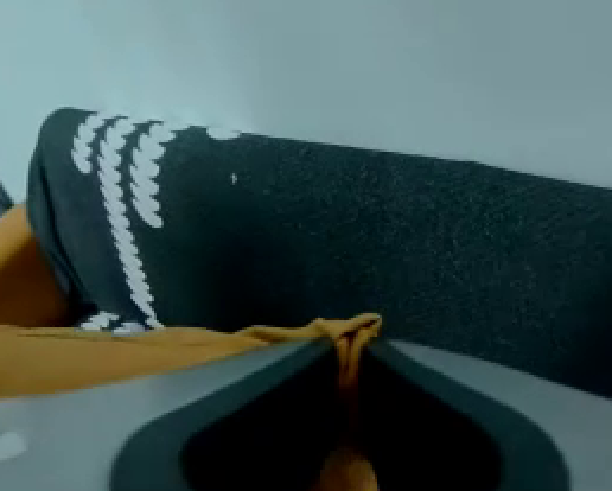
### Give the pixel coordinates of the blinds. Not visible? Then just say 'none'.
none

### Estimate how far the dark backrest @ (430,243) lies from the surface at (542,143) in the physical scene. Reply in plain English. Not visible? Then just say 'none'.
Close to 10.4 cm.

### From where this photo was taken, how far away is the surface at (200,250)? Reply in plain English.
Close to 34.2 cm.

